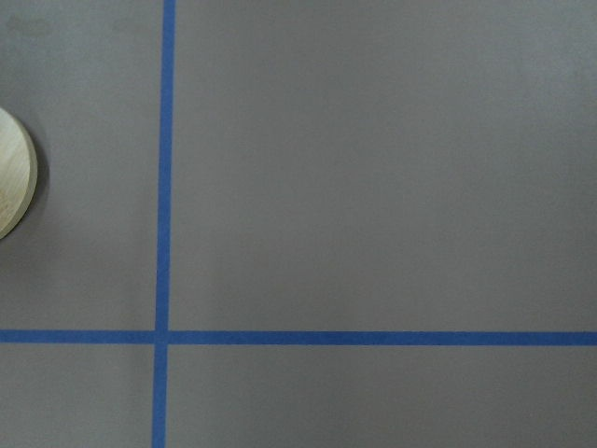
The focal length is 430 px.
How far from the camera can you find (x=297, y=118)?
341 millimetres

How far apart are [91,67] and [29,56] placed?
55mm

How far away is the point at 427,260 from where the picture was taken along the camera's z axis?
1.065 ft

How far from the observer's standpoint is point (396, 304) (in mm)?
322

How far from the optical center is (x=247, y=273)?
1.076 ft

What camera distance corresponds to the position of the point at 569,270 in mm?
320

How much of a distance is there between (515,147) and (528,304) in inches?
4.66

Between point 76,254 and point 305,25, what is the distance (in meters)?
0.255

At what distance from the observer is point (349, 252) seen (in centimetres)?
32.7

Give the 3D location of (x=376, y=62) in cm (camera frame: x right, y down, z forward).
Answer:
(6.1, -13.0, 34.4)

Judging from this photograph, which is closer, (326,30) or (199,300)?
(199,300)

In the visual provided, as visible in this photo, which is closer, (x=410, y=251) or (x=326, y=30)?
(x=410, y=251)

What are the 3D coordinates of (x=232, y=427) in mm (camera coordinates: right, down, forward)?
(-48, 147, 316)

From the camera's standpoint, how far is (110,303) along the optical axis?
1.080 ft

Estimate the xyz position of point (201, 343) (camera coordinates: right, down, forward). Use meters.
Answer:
(-0.073, 0.087, 0.324)

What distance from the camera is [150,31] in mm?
354

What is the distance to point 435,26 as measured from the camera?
345 mm

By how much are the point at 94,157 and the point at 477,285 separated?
310mm

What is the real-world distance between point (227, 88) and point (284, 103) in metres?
0.048

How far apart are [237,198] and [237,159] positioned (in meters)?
0.031
